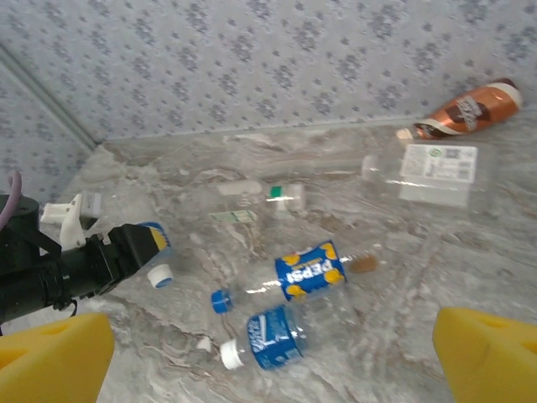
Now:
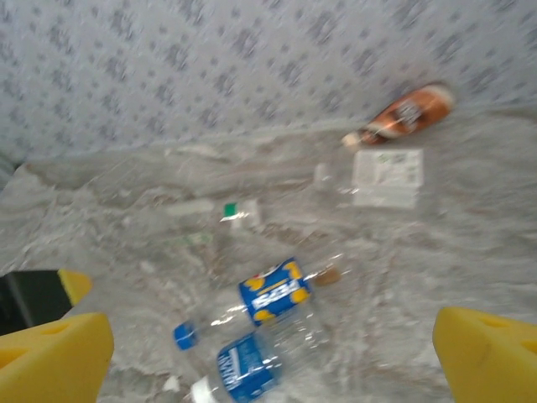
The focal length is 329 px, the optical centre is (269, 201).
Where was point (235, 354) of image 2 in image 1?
[264, 321]
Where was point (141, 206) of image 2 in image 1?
[197, 185]
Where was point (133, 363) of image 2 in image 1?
[174, 320]
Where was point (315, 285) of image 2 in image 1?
[350, 271]
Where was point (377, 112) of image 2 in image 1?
[435, 109]
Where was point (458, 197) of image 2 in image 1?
[516, 200]
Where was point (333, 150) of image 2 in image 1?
[385, 144]
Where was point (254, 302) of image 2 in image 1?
[288, 276]
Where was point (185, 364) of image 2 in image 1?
[218, 328]
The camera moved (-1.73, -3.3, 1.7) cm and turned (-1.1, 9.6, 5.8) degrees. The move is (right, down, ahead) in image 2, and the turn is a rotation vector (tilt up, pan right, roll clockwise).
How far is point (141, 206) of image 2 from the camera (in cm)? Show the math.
In image 1: (197, 185)
Lens distortion: small
With the camera's turn undone = (197, 185) rotated by (1.1, -9.6, -5.8) degrees = (135, 188)
Shift in y = 188 − 206 = -18 px
Pixels from centre = 188 − 201 = -13 px
Depth = (focal length × move down − pixels from centre × move ahead) / shift = (329 × (-3.3) − (-13) × 1.7) / (-18) = (-1085.7 − (-22.1)) / (-18) = -1063.6 / (-18) = 59.1 cm
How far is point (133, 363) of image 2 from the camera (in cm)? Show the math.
In image 1: (174, 320)
Lens distortion: small
With the camera's turn undone = (174, 320) rotated by (1.1, -9.6, -5.8) degrees = (125, 332)
Shift in y = 332 − 363 = -31 px
Pixels from centre = 332 − 201 = 131 px
Depth = (focal length × move down − pixels from centre × move ahead) / shift = (329 × (-3.3) − 131 × 1.7) / (-31) = (-1085.7 − 222.7) / (-31) = -1308.4 / (-31) = 42.2 cm
